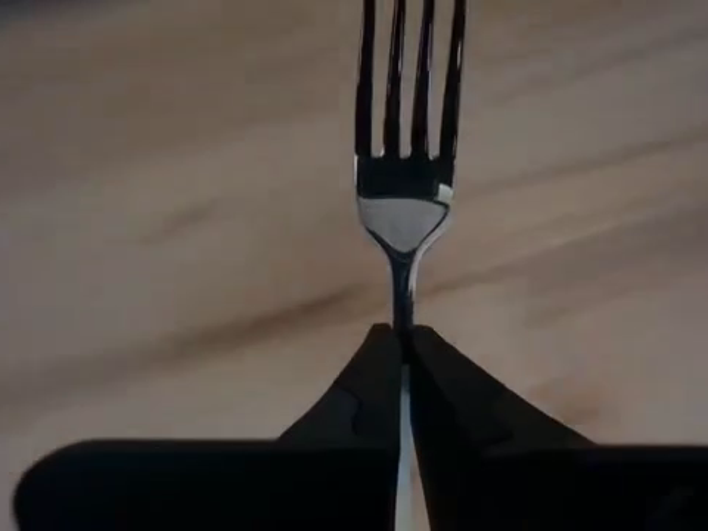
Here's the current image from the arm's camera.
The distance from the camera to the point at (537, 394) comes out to 17.1 cm.
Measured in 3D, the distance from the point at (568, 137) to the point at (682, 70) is 5.1 cm.
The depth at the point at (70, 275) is 15.3 cm.
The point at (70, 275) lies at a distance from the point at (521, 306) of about 15.1 cm.
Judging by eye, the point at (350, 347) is 16.3 cm from the camera.
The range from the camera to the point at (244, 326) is 15.9 cm.
